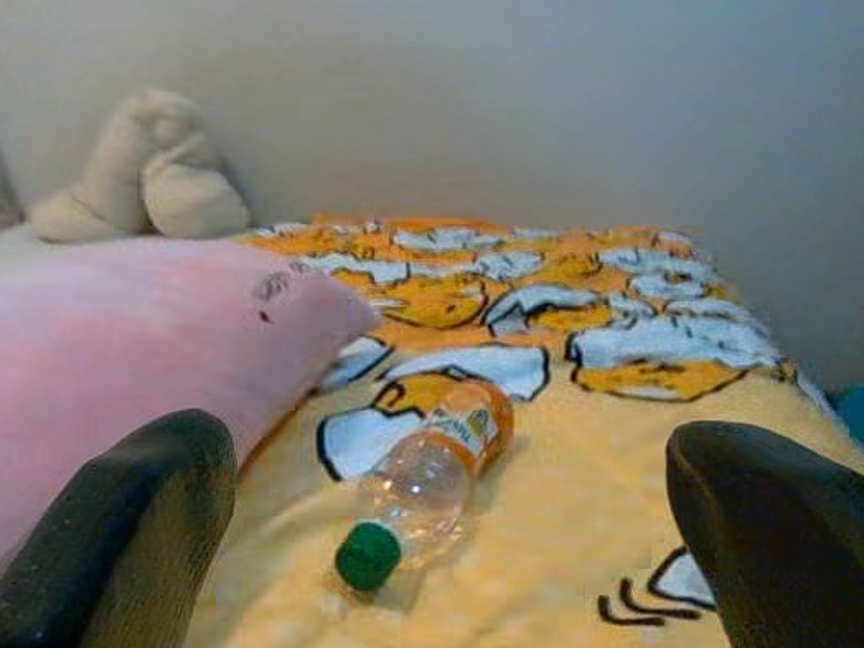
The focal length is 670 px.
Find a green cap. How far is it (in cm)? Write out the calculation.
Position in the image: (365, 558)
Edges: (348, 585), (387, 527)
Size in pixels = sqrt((387 - 348)^2 + (585 - 527)^2) = 70 px
Actual size: about 3.4 cm
Depth = focal length * actual size / size in pixels = 670 * 3.4 / 70 = 32.5 cm
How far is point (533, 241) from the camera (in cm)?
125.3
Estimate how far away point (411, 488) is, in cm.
41.3
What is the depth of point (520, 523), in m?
0.385
